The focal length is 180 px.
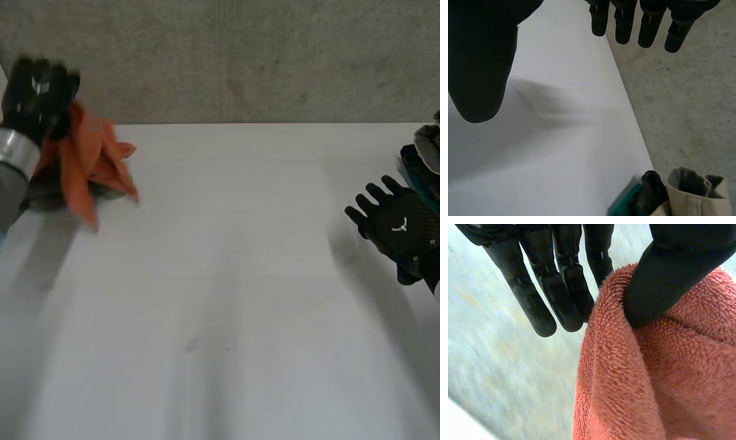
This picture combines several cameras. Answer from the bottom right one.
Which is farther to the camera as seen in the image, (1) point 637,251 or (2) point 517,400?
(1) point 637,251

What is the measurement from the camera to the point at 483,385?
1.516 feet

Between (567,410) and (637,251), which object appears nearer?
(567,410)

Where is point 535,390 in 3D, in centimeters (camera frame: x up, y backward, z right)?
(-15.3, -47.2, -15.4)

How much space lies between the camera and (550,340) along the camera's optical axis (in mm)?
496

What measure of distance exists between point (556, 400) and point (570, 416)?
0.06 metres

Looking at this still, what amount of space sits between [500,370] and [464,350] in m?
0.11

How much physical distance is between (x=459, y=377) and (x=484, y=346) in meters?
0.10

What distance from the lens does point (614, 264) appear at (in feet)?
1.81

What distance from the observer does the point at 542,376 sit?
479 millimetres

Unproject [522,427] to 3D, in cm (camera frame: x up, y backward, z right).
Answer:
(-24.6, -45.5, -18.2)

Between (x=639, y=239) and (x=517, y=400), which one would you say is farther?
(x=639, y=239)

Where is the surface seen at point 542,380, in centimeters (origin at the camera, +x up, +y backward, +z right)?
(-12.7, -47.8, -13.5)

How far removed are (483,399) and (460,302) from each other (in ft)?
0.90

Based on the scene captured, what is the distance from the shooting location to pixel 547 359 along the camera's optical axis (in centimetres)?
48.7

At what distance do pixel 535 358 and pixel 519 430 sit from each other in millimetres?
187

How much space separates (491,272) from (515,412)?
1.309 ft

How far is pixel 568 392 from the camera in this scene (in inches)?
18.84

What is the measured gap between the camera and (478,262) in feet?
1.68

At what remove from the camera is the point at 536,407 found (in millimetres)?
465

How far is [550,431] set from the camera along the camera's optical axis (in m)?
0.46
